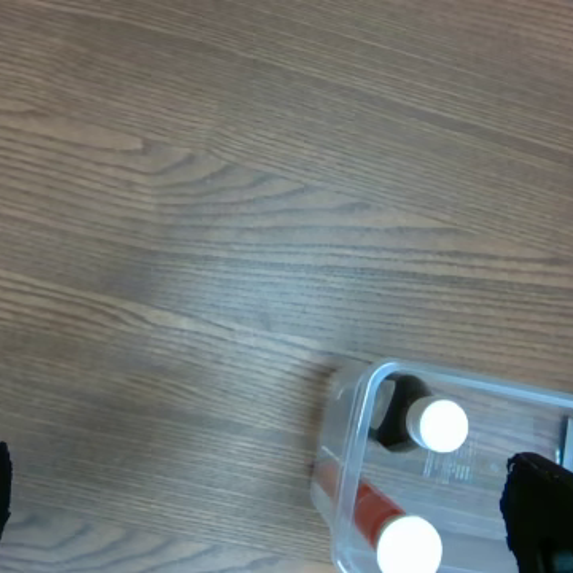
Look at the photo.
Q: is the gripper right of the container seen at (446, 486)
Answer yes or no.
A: No.
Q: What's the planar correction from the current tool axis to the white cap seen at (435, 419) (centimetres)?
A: 10.3 cm to the right / 12.5 cm down.
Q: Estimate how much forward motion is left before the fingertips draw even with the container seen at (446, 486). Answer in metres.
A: About 0.230 m.
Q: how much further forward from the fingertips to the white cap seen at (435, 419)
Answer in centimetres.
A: About 16.1 cm.
